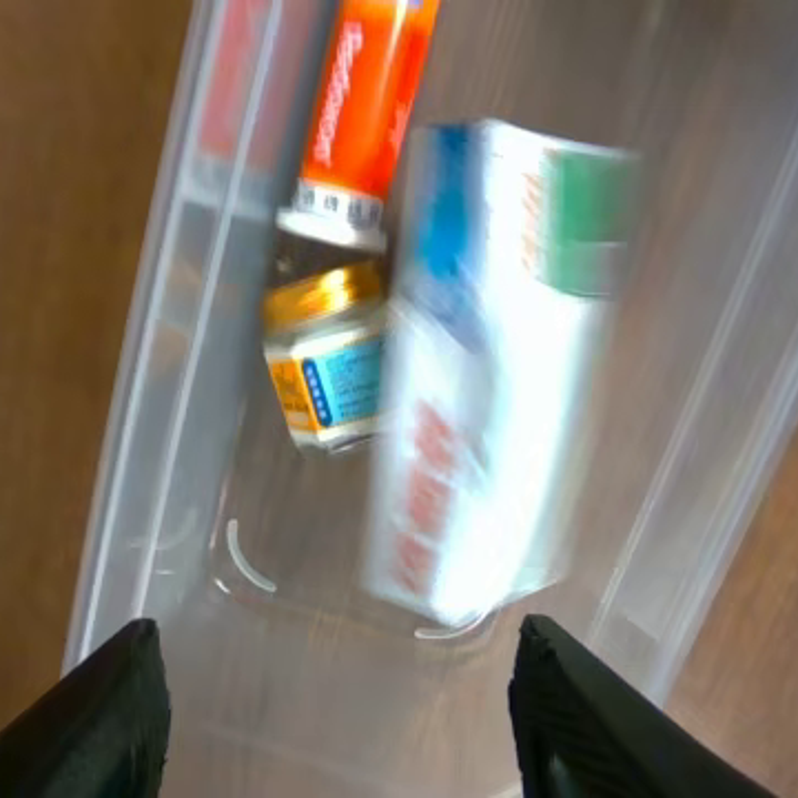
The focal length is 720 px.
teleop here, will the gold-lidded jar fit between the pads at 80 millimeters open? Yes
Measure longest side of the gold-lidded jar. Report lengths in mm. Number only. 52
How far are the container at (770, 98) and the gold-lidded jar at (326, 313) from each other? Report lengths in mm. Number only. 153
